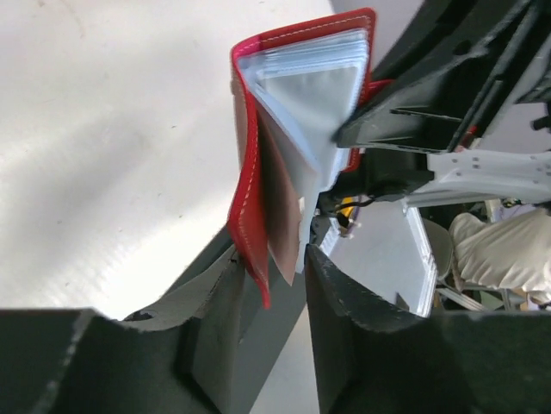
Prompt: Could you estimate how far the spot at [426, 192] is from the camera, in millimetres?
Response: approximately 791 mm

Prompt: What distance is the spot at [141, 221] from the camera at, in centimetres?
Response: approximately 28.6 cm

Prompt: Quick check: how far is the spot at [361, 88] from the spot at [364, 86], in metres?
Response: approximately 0.004 m

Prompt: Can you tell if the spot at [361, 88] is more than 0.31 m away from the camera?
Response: no

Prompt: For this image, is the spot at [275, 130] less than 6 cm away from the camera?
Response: no

